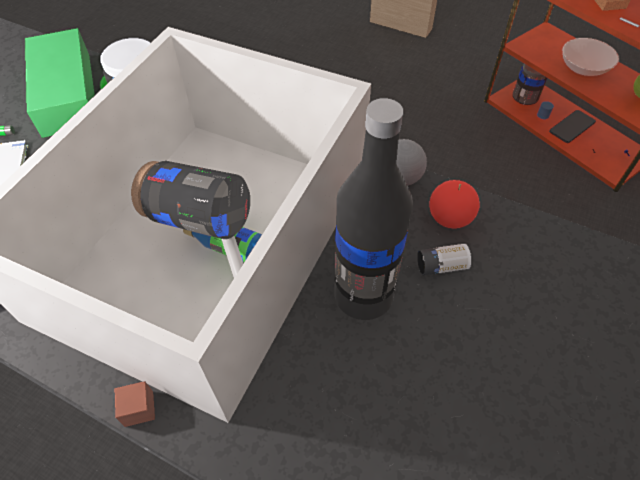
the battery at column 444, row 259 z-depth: 677 mm
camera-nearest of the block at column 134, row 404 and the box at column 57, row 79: the block
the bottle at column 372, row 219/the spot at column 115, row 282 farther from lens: the spot at column 115, row 282
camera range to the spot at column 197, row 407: 599 mm
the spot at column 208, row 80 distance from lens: 765 mm
